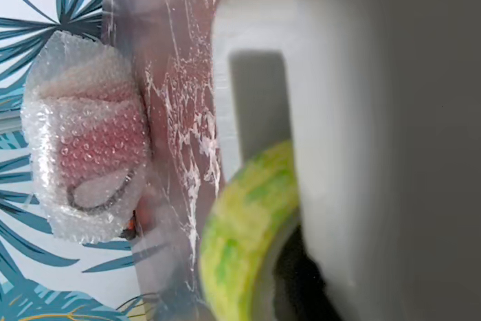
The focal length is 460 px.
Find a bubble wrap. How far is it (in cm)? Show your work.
Location: (81, 113)
Opposite edges: (67, 33), (106, 240)
Span in the image = √((106 − 67)² + (240 − 33)²) = 211 px
Actual span ≈ 20.1 cm
Distance = focal length × actual span ÷ span in the image = 460 × 20.1 ÷ 211 = 43.8 cm
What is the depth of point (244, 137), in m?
0.084
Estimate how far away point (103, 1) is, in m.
0.589
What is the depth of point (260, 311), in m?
0.067
